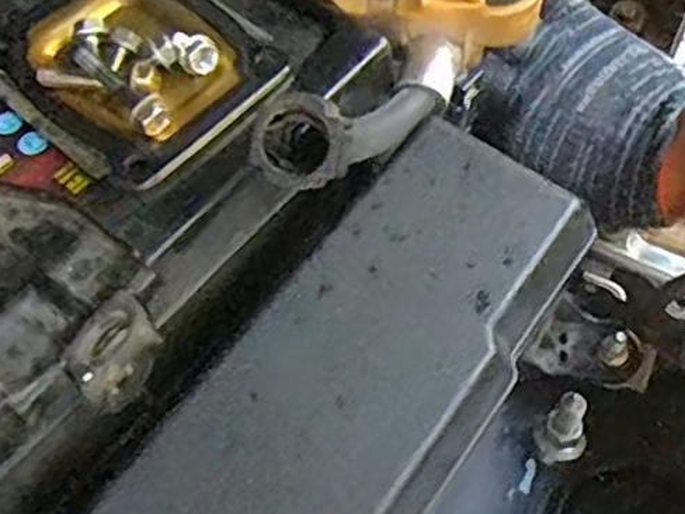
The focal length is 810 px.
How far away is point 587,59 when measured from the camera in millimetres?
407

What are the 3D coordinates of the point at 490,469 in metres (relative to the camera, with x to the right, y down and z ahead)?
(0.058, 0.084, 0.319)

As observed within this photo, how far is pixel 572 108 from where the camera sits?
1.317 feet

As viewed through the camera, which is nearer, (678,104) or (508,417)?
(508,417)

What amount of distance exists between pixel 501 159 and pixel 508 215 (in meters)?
0.02

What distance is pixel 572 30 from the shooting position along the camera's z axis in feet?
1.36

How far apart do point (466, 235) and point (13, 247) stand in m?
0.13

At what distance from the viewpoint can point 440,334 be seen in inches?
9.15

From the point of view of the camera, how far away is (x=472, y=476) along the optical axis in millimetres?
317

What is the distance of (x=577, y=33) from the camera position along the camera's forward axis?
1.357 ft

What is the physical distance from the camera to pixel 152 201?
0.24 meters

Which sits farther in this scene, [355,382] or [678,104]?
[678,104]

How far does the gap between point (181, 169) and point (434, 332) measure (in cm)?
9.0

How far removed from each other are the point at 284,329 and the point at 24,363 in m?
0.07

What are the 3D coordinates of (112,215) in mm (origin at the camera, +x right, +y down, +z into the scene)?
(-66, -12, 242)

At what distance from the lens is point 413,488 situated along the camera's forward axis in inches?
8.70

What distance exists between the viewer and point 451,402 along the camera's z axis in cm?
22.6

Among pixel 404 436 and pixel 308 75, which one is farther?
pixel 308 75

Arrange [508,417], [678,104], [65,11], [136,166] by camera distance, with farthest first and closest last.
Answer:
[678,104] → [508,417] → [65,11] → [136,166]

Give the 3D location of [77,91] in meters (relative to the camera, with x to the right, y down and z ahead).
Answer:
(-0.083, -0.052, 0.260)

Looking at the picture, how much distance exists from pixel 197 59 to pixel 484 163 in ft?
0.32

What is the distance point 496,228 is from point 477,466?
11.8cm

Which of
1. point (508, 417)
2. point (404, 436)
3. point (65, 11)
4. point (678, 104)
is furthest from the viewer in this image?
point (678, 104)
